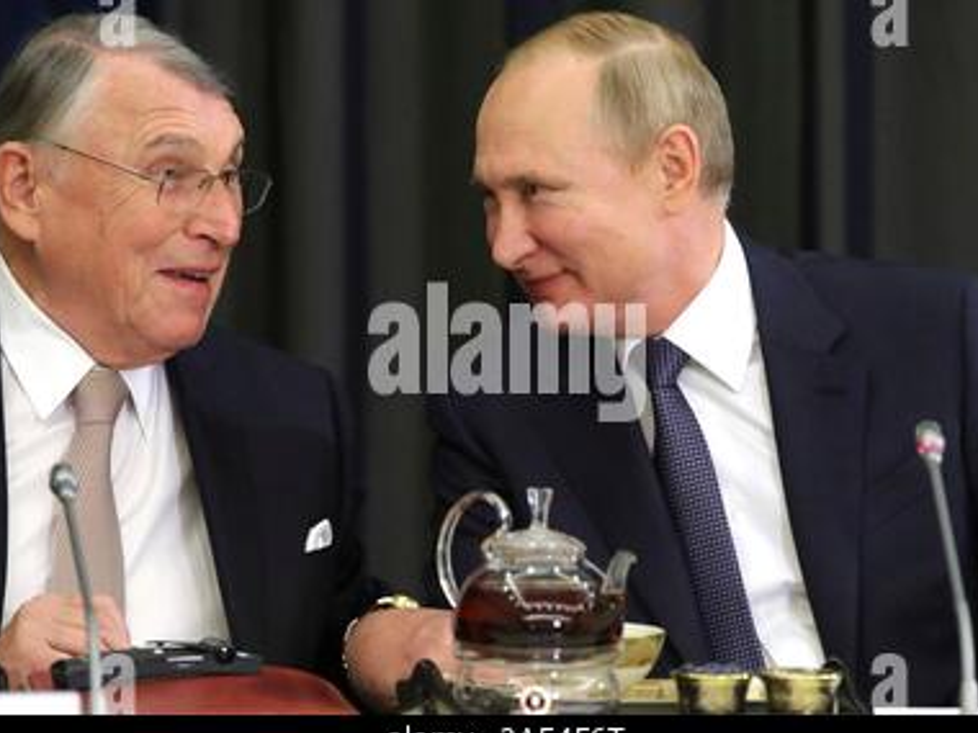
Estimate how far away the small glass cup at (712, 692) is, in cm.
428.2
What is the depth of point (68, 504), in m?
4.231
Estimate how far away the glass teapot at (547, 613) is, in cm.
427.9
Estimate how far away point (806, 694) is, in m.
4.270
